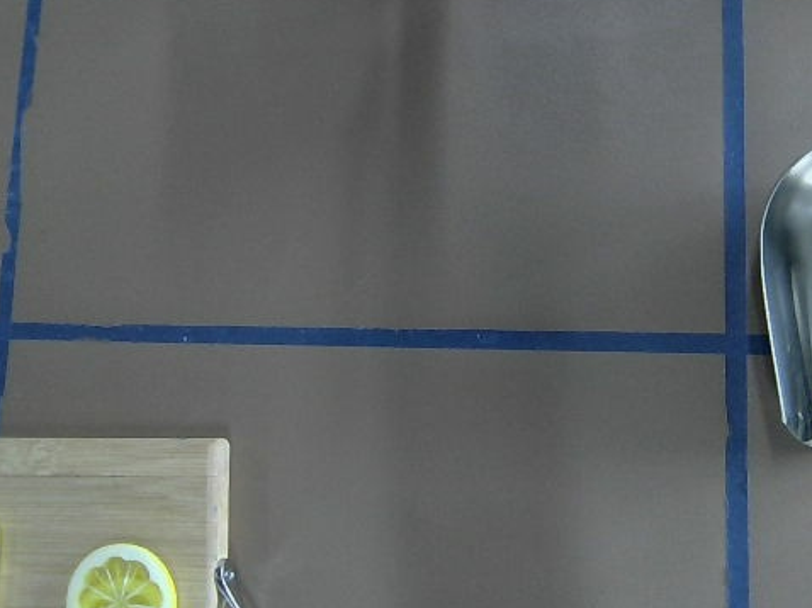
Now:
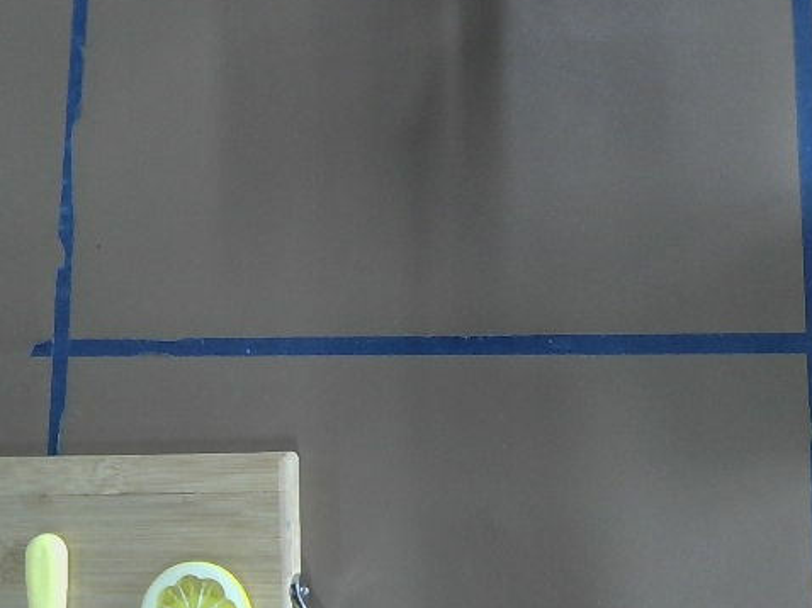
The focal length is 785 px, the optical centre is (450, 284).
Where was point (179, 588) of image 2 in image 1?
[105, 569]
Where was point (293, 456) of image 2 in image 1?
[223, 442]
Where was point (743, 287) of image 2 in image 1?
[666, 288]
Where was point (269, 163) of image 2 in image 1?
[212, 155]
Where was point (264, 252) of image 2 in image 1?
[204, 241]
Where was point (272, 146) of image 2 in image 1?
[216, 138]
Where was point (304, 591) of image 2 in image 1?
[229, 576]
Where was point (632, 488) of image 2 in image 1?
[553, 482]
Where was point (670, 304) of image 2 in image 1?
[595, 303]
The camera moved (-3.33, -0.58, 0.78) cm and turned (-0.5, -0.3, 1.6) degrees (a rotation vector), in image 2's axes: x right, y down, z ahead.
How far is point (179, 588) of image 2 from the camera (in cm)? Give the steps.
Match in image 1: (105, 569)
Lens distortion: small
Corrected for the turn = (105, 569) rotated by (0.5, 0.3, -1.6) degrees = (119, 570)
Disparity in x = 119 − 179 = -60 px
Pixels from centre = 119 − 450 = -331 px
Depth = (focal length × move right − pixels from centre × move ahead) ÷ disparity = (785 × (-3.33) − (-331) × 0.78) ÷ (-60) = (-2614.05 − (-258.18)) ÷ (-60) = -2355.87 ÷ (-60) = 39.3 cm
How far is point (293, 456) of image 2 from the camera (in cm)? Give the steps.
Match in image 1: (223, 442)
Lens distortion: small
Corrected for the turn = (223, 442) rotated by (0.5, 0.3, -1.6) degrees = (232, 441)
Disparity in x = 232 − 293 = -61 px
Pixels from centre = 232 − 450 = -218 px
Depth = (focal length × move right − pixels from centre × move ahead) ÷ disparity = (785 × (-3.33) − (-218) × 0.78) ÷ (-61) = (-2614.05 − (-170.04)) ÷ (-61) = -2444.01 ÷ (-61) = 40.1 cm
